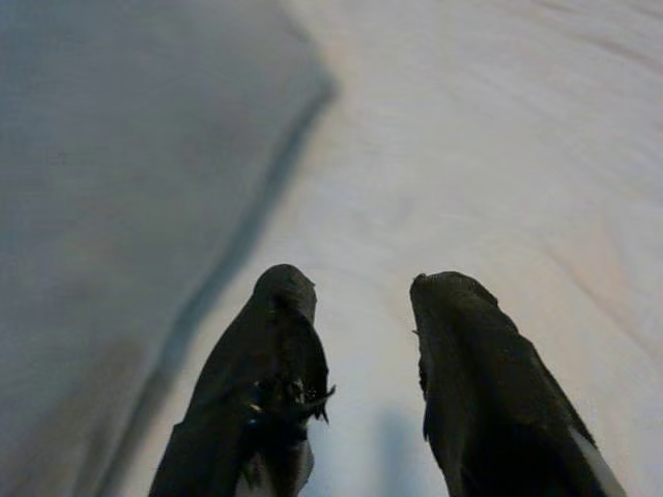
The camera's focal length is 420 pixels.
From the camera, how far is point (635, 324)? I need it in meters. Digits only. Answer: 0.239
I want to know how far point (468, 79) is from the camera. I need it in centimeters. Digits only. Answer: 43.2
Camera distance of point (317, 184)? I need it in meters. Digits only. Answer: 0.320
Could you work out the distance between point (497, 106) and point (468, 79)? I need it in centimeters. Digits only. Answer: 5.6
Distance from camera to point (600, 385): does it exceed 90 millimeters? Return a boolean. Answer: true
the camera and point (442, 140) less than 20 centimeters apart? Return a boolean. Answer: false
